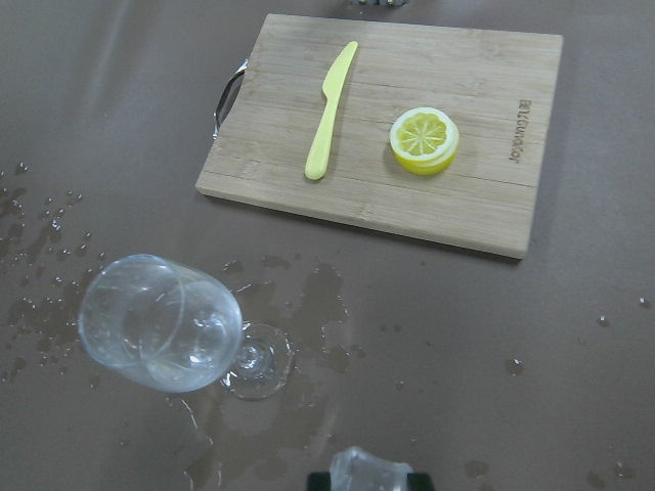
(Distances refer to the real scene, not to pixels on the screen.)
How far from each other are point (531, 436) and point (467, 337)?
0.088m

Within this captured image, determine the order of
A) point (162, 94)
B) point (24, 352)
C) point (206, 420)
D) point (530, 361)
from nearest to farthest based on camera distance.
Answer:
point (530, 361), point (206, 420), point (24, 352), point (162, 94)

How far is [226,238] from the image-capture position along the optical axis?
484mm

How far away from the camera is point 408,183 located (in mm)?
445

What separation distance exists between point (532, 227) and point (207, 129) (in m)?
0.361

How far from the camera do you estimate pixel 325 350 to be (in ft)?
1.383

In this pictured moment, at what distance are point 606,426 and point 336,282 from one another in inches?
9.55

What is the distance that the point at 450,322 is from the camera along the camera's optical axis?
0.408 meters

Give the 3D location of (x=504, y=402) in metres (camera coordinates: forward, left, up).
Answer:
(0.377, -0.140, -0.127)

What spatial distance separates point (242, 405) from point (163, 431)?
3.00 inches

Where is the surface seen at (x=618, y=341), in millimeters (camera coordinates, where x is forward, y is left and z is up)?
(376, -231, -78)

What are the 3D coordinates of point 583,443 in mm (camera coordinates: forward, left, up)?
(356, -192, -151)

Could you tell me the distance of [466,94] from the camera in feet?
1.535

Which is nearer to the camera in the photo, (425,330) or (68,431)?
(425,330)

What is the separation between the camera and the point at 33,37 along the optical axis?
0.666 meters

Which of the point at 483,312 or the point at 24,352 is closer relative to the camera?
the point at 483,312

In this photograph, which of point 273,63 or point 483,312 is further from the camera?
point 273,63

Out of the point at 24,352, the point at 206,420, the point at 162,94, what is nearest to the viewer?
the point at 206,420

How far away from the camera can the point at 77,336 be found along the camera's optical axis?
47.7 centimetres

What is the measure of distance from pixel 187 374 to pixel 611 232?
362 millimetres

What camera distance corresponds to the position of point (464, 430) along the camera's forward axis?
0.376 metres

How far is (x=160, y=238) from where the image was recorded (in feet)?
1.642

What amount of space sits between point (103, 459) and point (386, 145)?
392mm
